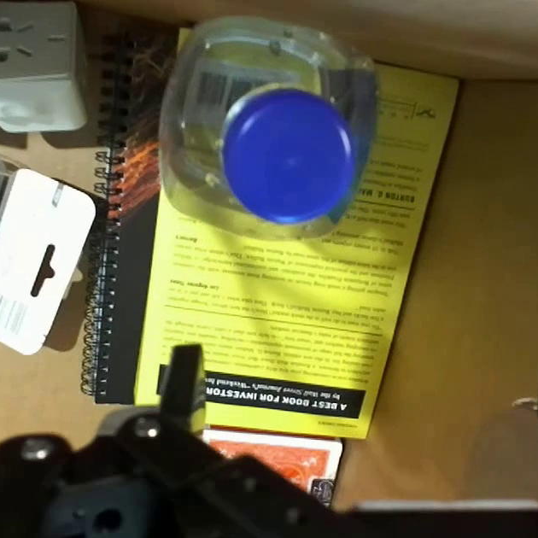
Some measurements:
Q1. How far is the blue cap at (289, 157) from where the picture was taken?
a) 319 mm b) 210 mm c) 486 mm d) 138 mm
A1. d

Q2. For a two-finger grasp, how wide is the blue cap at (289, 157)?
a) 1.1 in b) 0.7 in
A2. a

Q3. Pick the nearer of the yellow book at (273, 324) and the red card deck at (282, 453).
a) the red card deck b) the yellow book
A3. b

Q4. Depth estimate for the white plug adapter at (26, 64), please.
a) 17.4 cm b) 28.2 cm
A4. b

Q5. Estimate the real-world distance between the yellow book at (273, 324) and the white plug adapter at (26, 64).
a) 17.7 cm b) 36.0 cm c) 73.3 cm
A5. a

